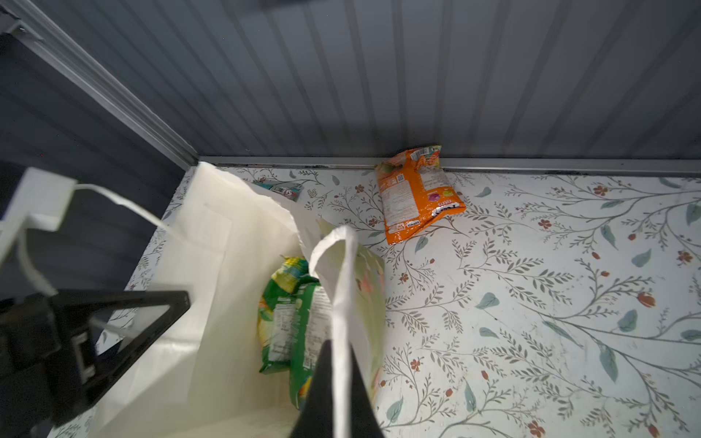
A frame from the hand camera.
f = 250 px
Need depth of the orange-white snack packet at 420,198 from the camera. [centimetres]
Looks like 40.6 centimetres.

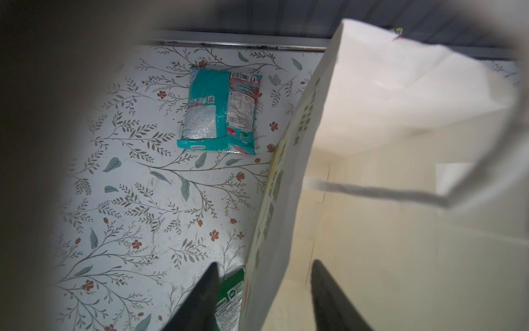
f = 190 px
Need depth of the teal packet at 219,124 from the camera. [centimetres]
Looks like 30.6 centimetres.

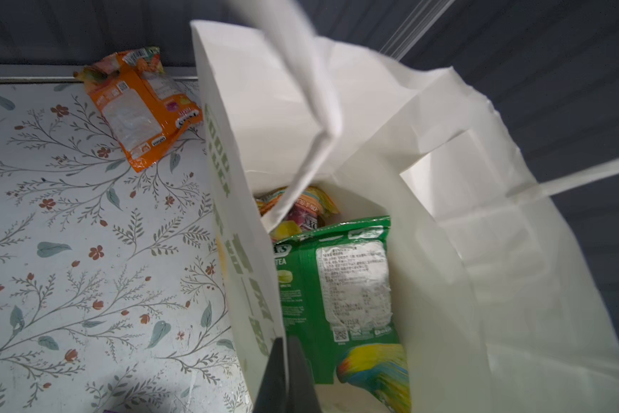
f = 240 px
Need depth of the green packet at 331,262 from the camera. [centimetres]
Looks like 19.9 centimetres.

